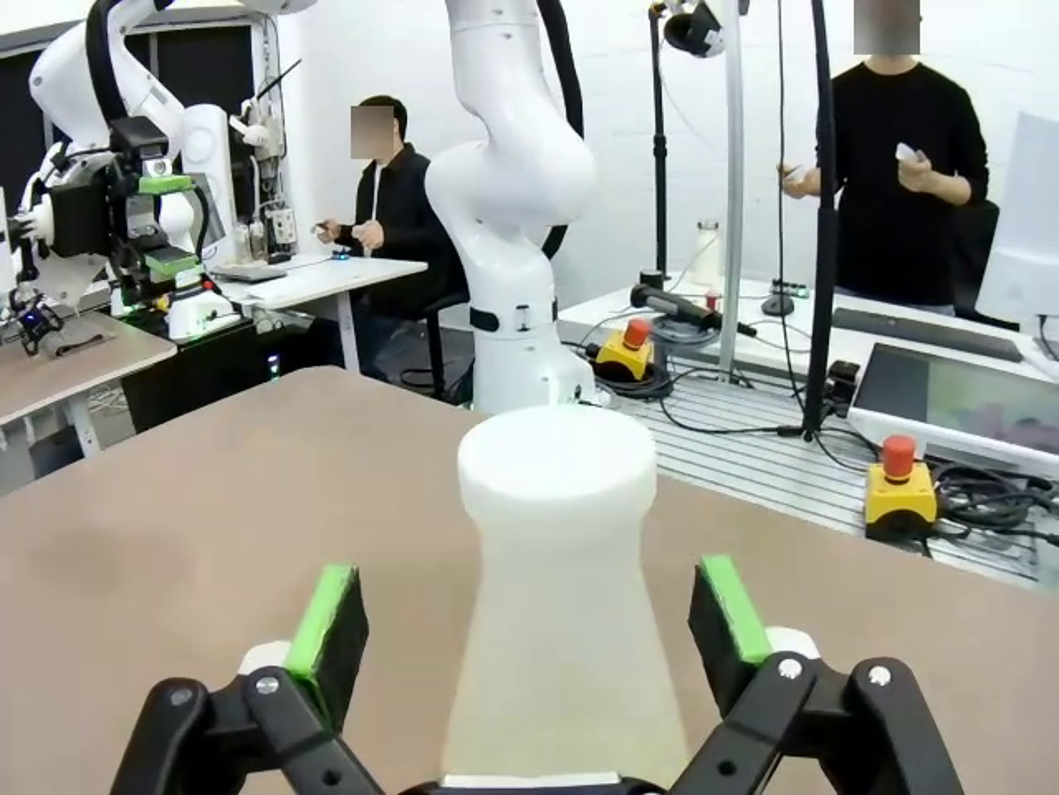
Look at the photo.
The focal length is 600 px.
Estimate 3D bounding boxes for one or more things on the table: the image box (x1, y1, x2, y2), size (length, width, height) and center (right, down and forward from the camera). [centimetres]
- white translucent plastic bottle: [443, 406, 690, 787], [7.5, 5.2, 17.1], [1.5, 9.4, 17.7] cm

